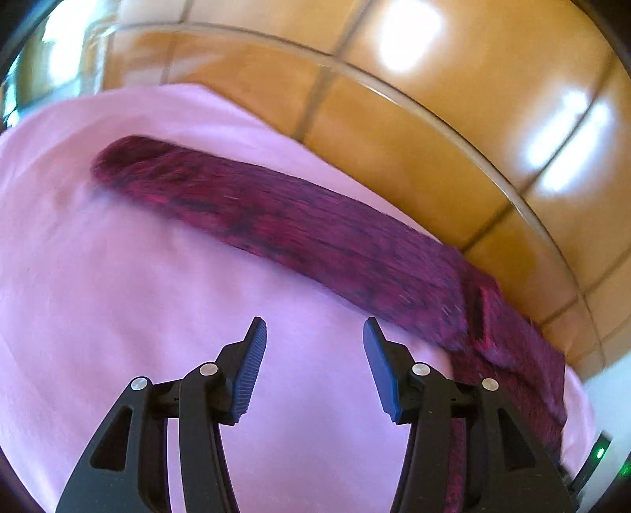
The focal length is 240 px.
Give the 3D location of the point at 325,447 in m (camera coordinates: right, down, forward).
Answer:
(0.006, 0.117, 0.124)

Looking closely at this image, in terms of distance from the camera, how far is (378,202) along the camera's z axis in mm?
366

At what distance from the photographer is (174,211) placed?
170 mm

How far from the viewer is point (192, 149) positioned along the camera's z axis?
22.6 centimetres

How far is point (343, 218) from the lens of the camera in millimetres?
238

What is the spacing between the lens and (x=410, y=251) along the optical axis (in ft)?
0.83

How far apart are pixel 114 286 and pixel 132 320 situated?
29mm

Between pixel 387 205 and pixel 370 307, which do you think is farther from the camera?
pixel 387 205

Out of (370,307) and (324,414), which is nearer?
(324,414)

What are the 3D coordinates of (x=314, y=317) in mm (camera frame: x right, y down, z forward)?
(0, 40, 181)

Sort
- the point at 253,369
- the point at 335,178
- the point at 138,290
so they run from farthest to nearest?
1. the point at 335,178
2. the point at 138,290
3. the point at 253,369

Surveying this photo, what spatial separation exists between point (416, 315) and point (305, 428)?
0.13 meters

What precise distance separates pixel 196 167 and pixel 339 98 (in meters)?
0.28

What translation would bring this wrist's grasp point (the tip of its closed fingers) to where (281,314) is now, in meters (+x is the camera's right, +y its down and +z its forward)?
(-0.024, 0.002, 0.042)

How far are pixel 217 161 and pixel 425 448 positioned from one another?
0.27 metres

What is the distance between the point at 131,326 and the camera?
0.12 metres

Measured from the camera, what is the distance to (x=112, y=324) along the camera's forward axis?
4.35 inches

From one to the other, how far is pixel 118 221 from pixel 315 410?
0.21 meters

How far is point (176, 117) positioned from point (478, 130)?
0.47 meters

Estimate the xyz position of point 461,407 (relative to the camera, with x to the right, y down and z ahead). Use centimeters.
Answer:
(4.9, 4.8, 6.0)

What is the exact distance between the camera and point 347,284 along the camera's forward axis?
187 mm

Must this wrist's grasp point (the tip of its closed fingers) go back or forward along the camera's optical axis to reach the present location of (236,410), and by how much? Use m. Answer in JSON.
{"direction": "back", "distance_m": 0.066}

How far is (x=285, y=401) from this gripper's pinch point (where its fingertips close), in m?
0.06

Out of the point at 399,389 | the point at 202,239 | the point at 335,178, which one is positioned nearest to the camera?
the point at 399,389

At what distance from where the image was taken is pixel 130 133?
21.2 cm

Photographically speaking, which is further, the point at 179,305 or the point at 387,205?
the point at 387,205

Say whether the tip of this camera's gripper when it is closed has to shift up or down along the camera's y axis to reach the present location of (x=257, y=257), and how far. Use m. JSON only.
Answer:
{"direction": "up", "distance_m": 0.040}
